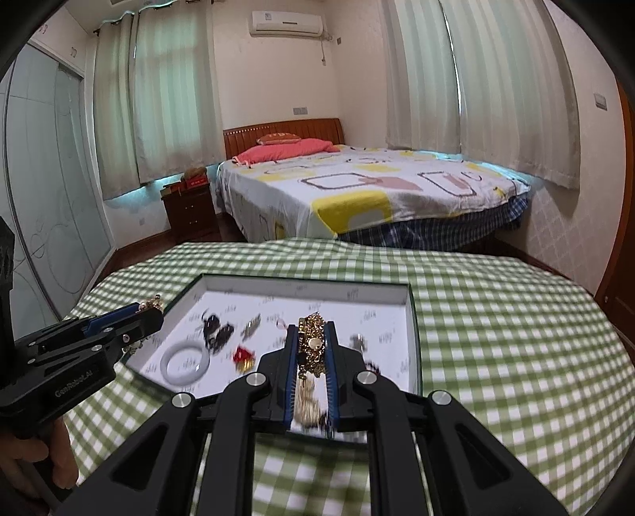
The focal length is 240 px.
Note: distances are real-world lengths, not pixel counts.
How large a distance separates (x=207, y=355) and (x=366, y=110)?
2.620 metres

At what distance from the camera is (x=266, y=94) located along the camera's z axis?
206.9 centimetres

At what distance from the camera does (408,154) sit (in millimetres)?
1508

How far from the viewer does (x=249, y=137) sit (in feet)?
7.095

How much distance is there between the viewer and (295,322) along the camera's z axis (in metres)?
0.311

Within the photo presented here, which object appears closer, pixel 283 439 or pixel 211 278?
pixel 283 439

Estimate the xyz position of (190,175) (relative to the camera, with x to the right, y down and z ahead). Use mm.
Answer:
(-1074, -876, 1891)

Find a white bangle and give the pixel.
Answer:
[185, 362]

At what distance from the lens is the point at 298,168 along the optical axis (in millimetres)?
1160

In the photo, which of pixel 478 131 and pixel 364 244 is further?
pixel 478 131

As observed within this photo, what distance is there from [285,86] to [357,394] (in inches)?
115.33

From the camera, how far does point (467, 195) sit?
77.5 cm

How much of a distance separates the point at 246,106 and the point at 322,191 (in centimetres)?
217.9

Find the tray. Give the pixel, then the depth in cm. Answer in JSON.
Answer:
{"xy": [309, 282], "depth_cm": 33.8}

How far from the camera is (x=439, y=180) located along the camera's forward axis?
834mm

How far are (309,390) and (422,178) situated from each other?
887 mm

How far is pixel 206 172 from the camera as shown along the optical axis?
197.3 cm

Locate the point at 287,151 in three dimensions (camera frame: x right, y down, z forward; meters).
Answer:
(-0.184, -1.053, 1.930)

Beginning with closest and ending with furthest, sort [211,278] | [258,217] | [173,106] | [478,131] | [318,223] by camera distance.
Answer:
[211,278] < [318,223] < [258,217] < [478,131] < [173,106]
